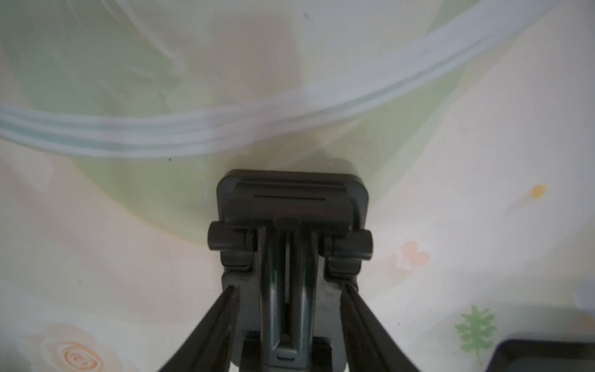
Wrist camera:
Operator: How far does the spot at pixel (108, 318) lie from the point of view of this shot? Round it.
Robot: Its depth is about 6 inches.
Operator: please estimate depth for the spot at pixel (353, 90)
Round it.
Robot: Its depth is about 4 inches.
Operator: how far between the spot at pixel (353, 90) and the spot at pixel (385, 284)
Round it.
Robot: Close to 4 inches.
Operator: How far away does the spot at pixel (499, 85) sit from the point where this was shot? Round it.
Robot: Approximately 4 inches.
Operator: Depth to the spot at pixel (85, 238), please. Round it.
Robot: Looks like 5 inches.
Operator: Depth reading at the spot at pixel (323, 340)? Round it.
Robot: About 5 inches from the camera.
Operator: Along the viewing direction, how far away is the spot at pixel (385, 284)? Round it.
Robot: About 5 inches from the camera.
